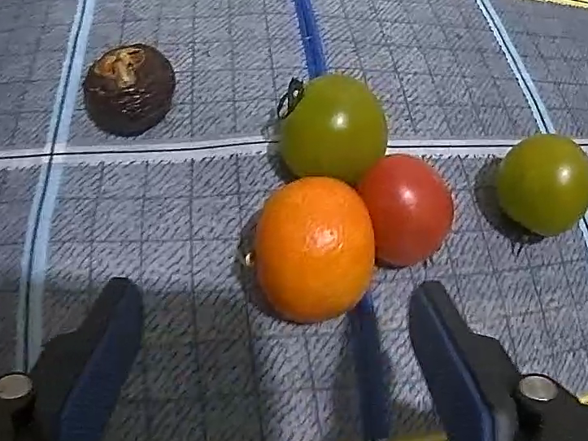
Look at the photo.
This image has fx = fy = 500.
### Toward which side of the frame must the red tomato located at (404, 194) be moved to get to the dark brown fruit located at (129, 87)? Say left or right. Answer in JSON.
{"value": "left"}

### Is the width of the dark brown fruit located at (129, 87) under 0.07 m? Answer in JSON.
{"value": true}

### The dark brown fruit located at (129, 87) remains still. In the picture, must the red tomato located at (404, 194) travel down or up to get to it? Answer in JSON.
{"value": "up"}

